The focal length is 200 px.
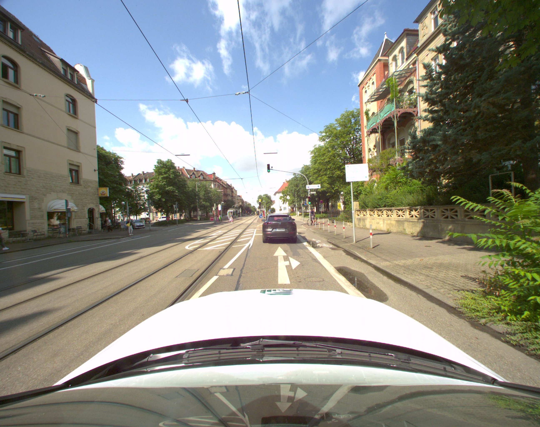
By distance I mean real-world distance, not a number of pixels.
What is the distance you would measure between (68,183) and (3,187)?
17.1ft

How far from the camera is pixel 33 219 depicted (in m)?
16.6

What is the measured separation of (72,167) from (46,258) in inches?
650

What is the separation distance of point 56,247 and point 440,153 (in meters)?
21.4

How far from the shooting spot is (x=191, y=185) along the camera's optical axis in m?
59.0

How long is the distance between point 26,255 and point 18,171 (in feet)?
33.8

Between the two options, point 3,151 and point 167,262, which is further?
point 3,151

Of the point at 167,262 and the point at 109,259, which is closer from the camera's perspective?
the point at 167,262

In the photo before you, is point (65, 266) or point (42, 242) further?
point (42, 242)

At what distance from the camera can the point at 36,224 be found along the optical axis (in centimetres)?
1674

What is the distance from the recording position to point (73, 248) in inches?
510

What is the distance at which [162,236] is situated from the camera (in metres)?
16.5

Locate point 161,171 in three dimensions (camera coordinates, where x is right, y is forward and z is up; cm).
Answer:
(-2247, 4063, 799)

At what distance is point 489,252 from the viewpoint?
268 cm

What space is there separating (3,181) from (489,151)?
26994 millimetres

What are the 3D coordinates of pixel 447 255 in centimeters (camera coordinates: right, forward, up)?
(509, 592, -126)

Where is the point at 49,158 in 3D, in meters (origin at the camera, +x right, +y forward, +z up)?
(-20.10, 18.10, 4.76)

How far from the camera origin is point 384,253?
6.87m

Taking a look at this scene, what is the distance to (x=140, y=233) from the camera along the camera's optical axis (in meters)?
21.8

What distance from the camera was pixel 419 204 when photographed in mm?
9781

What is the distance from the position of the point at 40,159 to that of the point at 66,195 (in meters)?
3.63

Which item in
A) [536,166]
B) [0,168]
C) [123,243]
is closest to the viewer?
[536,166]

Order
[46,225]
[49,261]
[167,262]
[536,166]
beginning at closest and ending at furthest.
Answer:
[167,262]
[536,166]
[49,261]
[46,225]
